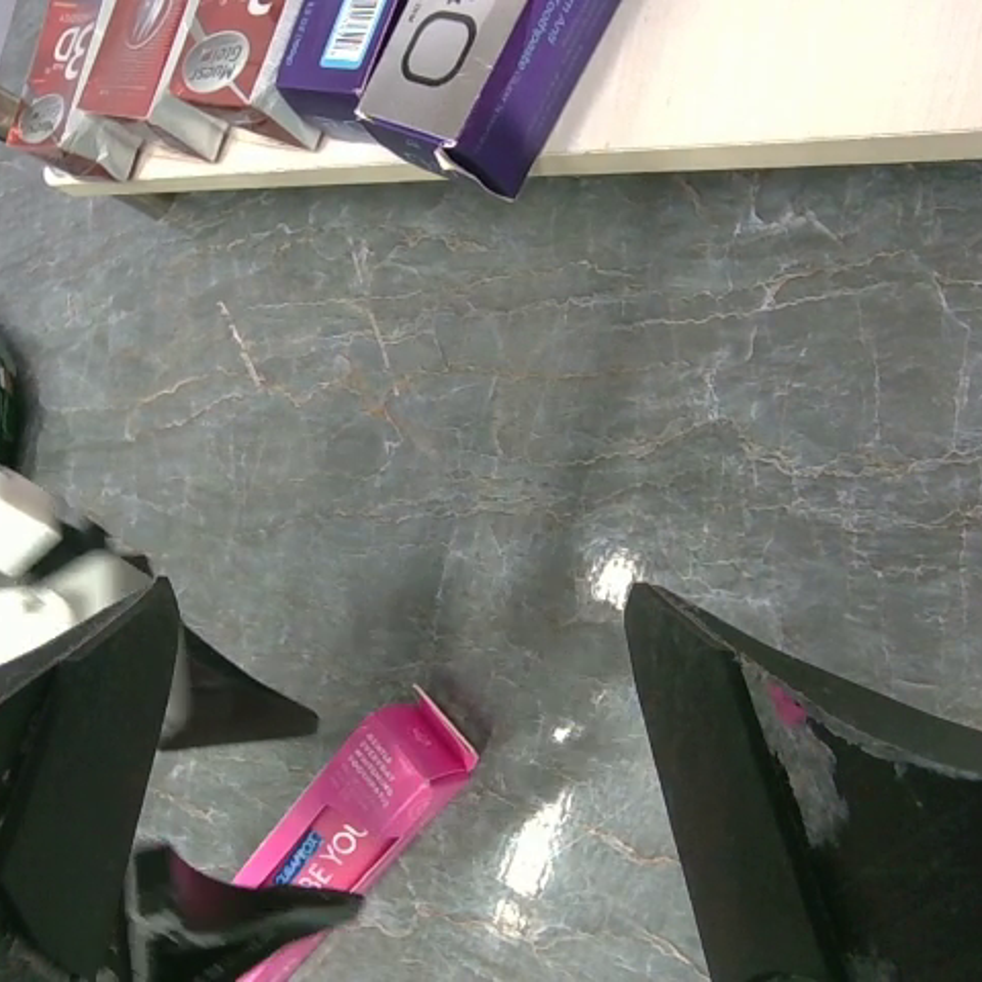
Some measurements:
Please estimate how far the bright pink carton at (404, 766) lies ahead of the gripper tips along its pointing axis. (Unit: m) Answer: 0.040
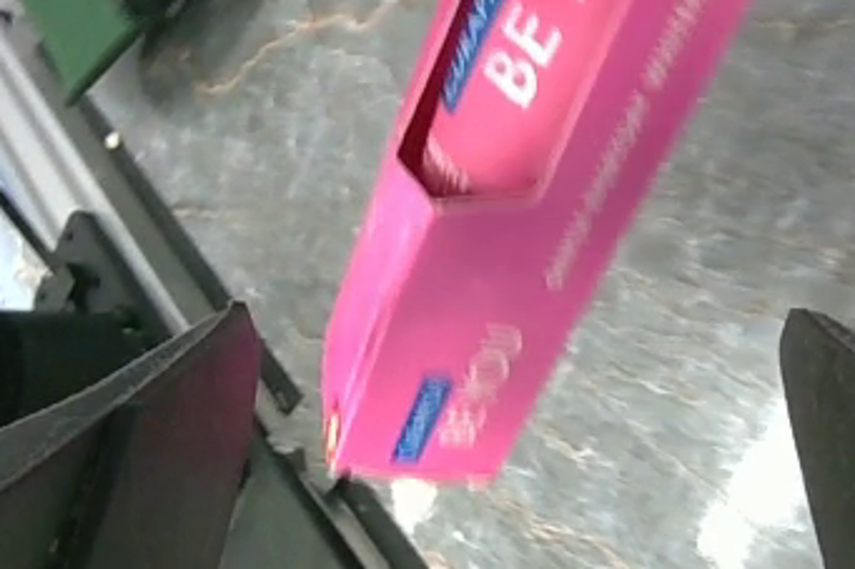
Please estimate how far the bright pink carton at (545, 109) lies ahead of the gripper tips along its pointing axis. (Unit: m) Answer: 0.021
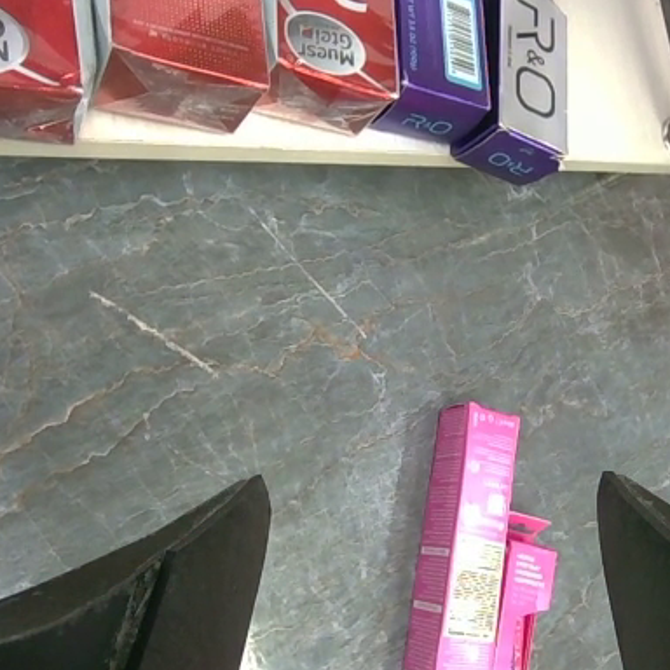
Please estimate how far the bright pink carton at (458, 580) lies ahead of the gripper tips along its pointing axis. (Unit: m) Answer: 0.082
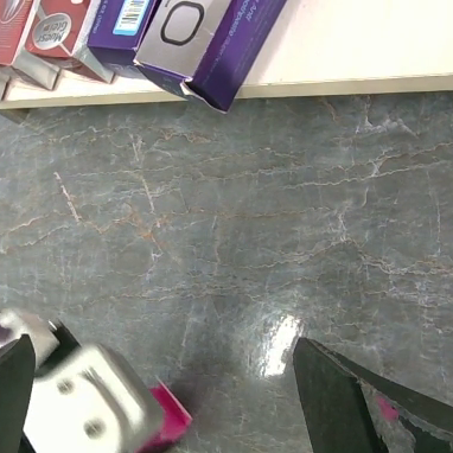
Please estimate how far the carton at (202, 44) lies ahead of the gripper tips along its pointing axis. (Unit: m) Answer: 0.170
